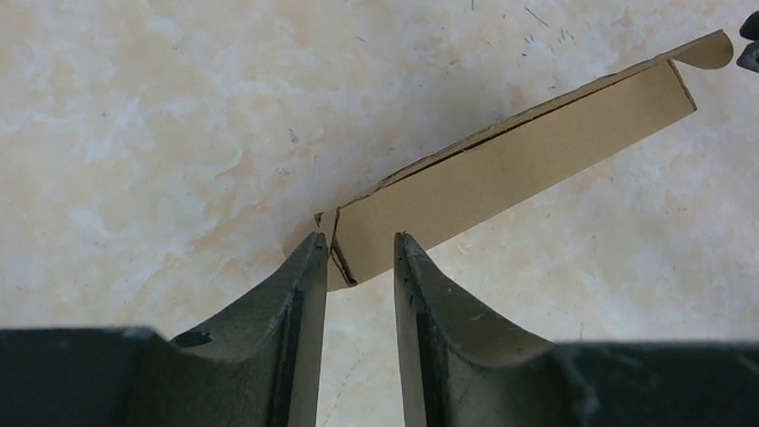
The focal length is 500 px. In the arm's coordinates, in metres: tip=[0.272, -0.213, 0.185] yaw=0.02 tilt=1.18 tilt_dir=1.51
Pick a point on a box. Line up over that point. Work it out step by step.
Box: pixel (501, 165)
Spot straight below the gripper: (338, 263)
Gap right in the picture: about 0.068 m
Gap up in the picture: about 0.043 m
Picture right, in the arm's axes = (cos(yaw), sin(yaw)) = (cos(0.02), sin(0.02)) = (1.000, 0.020)
Picture up, in the arm's axes = (-sin(yaw), cos(yaw)) = (-0.020, 1.000)
Move = gap right * picture right + gap up * picture up = 0.068 * (1.000, 0.020) + 0.043 * (-0.020, 1.000) = (0.067, 0.044) m
Target = tip + move = (0.272, -0.213) + (0.067, 0.044) = (0.339, -0.169) m
Length of the move = sqrt(0.067^2 + 0.044^2) = 0.080 m
Already lined up (within 0.02 m)? 0.080 >= 0.02, so no
